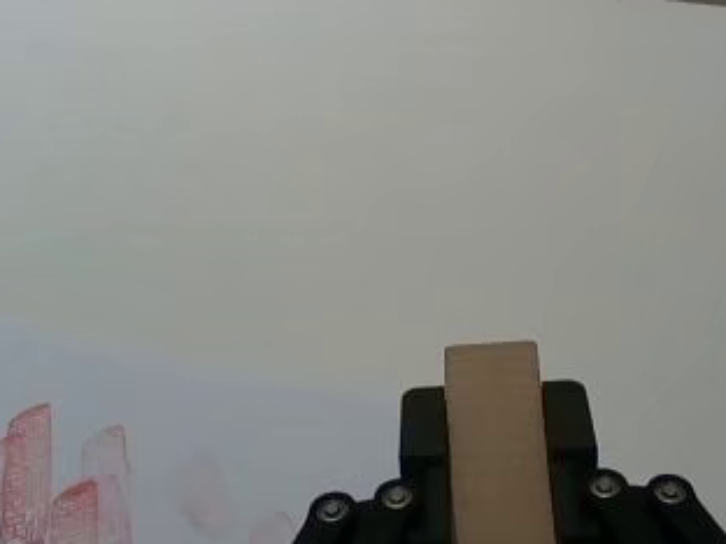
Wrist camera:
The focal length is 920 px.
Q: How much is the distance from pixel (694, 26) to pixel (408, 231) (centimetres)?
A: 13.7 cm.
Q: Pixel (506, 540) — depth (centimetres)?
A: 15.2 cm.
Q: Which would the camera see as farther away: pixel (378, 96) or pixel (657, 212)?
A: Pixel (378, 96).
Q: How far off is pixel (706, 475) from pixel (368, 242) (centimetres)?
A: 12.2 cm.
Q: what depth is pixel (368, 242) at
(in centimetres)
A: 29.3 cm.
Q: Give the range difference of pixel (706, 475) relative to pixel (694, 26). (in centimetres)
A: -9.0 cm.
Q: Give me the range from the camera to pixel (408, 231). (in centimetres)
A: 29.3 cm.
